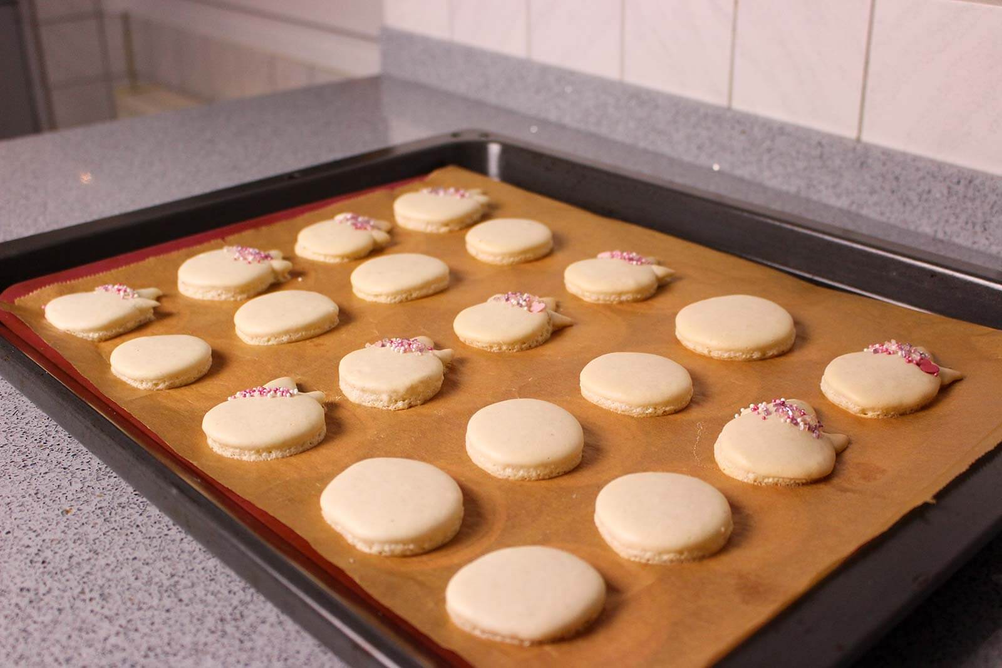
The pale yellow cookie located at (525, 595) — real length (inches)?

Roughly 2.3 inches

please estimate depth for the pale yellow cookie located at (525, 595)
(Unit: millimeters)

Roughly 544 millimeters

